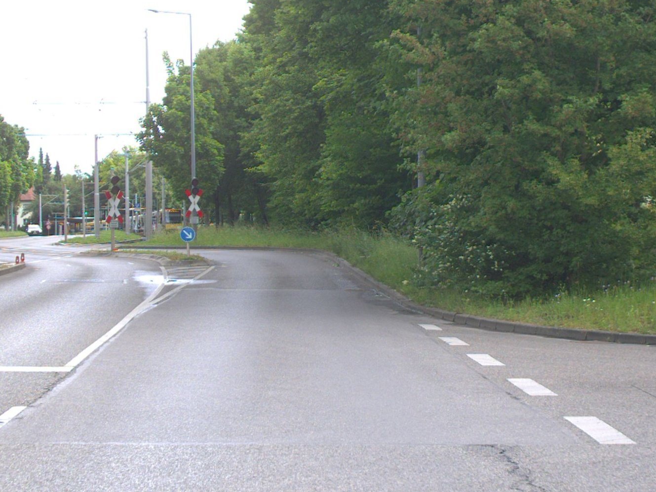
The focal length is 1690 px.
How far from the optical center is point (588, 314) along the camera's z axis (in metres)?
23.3

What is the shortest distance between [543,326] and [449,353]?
446 centimetres

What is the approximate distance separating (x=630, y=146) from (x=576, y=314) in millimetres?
4011

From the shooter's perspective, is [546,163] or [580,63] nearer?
[546,163]

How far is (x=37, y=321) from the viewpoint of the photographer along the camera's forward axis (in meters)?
23.5

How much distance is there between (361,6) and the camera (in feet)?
103

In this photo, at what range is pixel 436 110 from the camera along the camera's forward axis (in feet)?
100

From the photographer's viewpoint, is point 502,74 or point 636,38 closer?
point 636,38

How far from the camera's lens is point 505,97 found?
2662 centimetres

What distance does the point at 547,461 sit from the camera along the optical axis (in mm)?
10468

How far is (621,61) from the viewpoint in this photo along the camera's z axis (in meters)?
25.1

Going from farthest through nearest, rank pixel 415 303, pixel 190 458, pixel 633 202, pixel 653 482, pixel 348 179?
pixel 348 179
pixel 415 303
pixel 633 202
pixel 190 458
pixel 653 482

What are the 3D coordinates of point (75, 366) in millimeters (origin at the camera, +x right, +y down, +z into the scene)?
(-2532, 1202, 16929)

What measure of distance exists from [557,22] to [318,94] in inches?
1365

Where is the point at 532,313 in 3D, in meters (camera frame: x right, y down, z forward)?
(2.96, 0.97, 24.52)

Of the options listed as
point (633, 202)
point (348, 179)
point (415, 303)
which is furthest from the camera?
point (348, 179)

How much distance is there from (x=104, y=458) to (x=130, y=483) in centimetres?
109

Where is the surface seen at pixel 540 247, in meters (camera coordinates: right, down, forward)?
(3.27, 0.02, 26.08)

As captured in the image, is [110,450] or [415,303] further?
[415,303]

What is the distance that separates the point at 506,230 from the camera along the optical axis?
2560 cm

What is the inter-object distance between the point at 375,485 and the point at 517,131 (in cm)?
1721

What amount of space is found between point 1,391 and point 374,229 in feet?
111

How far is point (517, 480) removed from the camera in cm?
970
